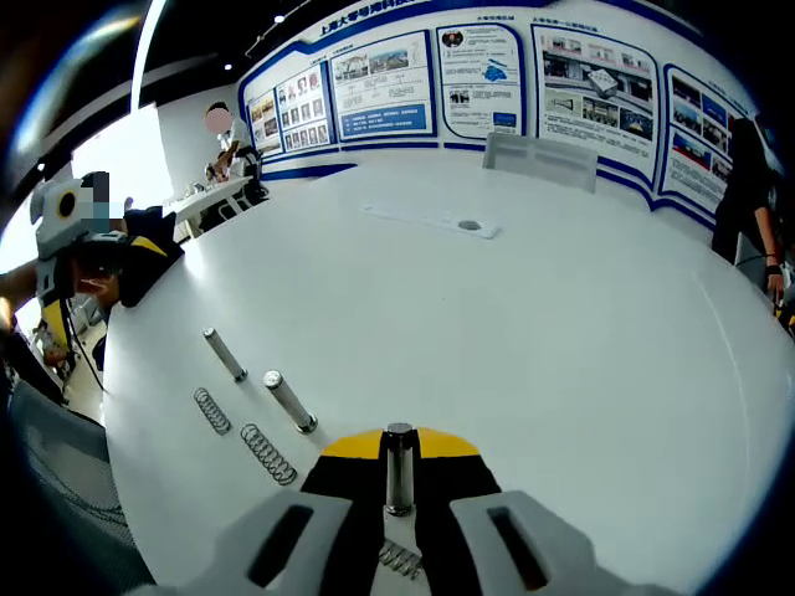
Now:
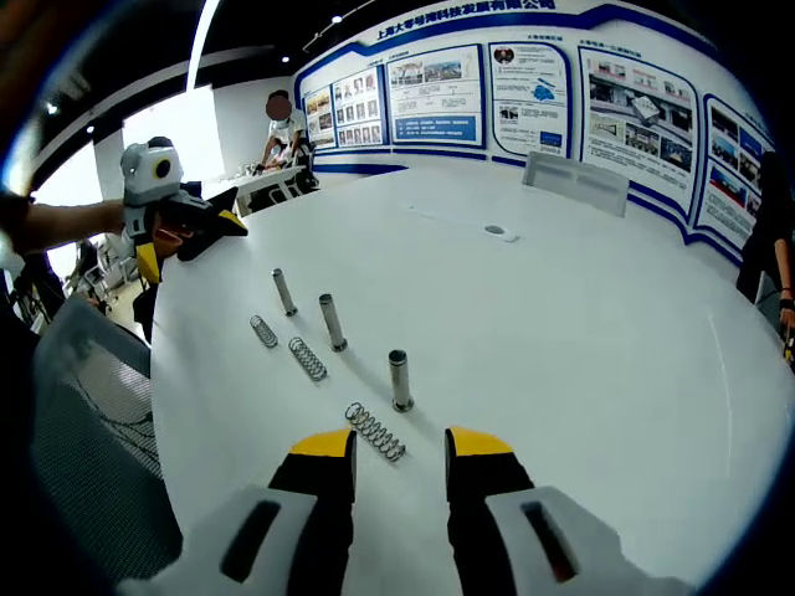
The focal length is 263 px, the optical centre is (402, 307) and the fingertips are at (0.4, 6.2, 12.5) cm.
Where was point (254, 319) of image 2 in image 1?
[196, 392]
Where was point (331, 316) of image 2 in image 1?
[284, 392]
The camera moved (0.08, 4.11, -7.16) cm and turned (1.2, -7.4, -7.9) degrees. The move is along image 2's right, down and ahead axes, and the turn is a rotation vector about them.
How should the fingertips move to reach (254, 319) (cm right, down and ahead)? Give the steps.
Same point in image 1: (196, 392)
Lens distortion: too large to triangulate
Depth ~ 26.7 cm
Right of the camera ~ -17.0 cm
Down from the camera ~ 1.4 cm
Offset = (right, down, depth) - fingertips = (-17.0, 1.4, 26.7) - (0.4, 6.2, 12.5) = (-17.4, -4.8, 14.2) cm
Between the fingers? no
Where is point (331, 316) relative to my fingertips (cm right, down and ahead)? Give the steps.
Same point in image 1: (284, 392)
Lens distortion: too large to triangulate
Depth ~ 21.8 cm
Right of the camera ~ -6.1 cm
Down from the camera ~ 0.7 cm
Offset = (right, down, depth) - fingertips = (-6.1, 0.7, 21.8) - (0.4, 6.2, 12.5) = (-6.5, -5.5, 9.3) cm
Between the fingers? no
